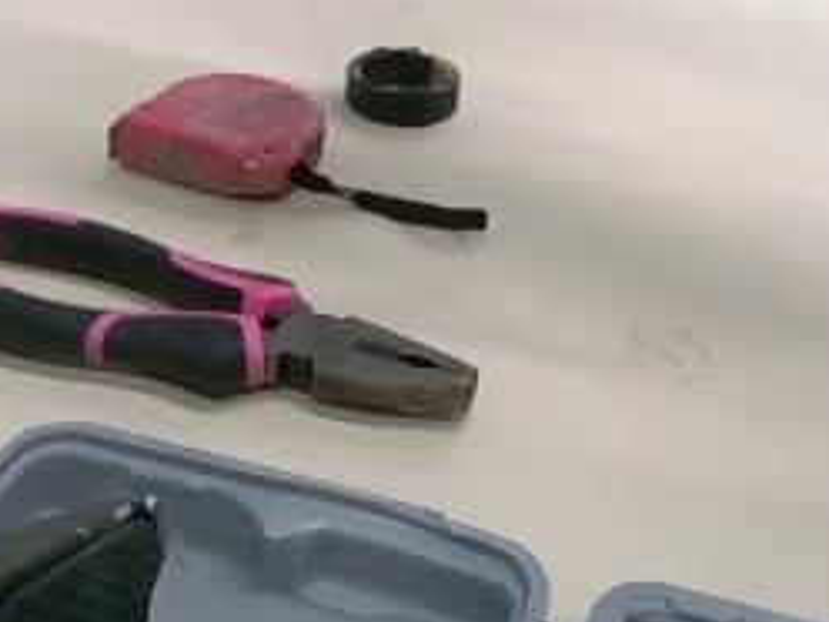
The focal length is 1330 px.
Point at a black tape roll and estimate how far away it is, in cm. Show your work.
Position in the image: (396, 85)
Opposite edges: (345, 86), (459, 86)
Span in pixels = 459 − 345 = 114 px
Actual span ≈ 4.1 cm
Depth = focal length × actual span ÷ span in pixels = 1330 × 4.1 ÷ 114 = 47.8 cm
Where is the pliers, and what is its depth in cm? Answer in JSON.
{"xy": [232, 336], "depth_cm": 33.0}
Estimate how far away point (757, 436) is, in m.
0.351
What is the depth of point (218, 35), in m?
0.527
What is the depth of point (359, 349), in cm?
34.1
